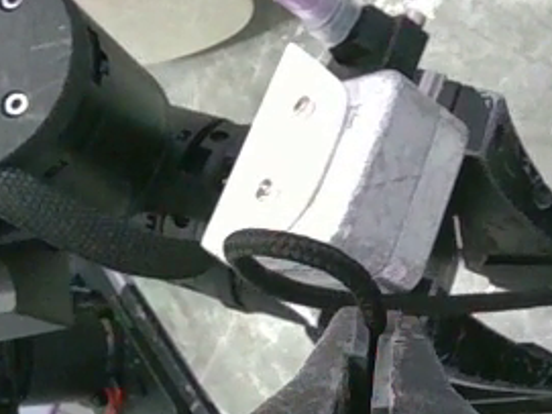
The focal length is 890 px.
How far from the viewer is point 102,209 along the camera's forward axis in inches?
9.37

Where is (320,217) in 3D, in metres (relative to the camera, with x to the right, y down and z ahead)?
(0.009, 0.002, 0.174)

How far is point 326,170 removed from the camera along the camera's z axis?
0.579ft

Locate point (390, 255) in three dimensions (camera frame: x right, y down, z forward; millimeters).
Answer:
(24, 10, 181)

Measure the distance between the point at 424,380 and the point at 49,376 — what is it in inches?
19.27

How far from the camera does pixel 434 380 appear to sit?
4.19 inches

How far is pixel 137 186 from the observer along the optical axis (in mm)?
245

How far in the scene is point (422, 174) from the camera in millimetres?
184

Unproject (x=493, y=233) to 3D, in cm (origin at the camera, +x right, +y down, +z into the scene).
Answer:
(6.8, 0.8, 26.8)

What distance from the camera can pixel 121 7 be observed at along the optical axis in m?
0.468

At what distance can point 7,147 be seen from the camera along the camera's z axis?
20.5cm

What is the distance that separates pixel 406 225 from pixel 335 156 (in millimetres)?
21

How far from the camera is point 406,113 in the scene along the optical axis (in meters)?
0.177

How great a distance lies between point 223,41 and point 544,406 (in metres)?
0.350

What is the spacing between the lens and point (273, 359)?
487mm
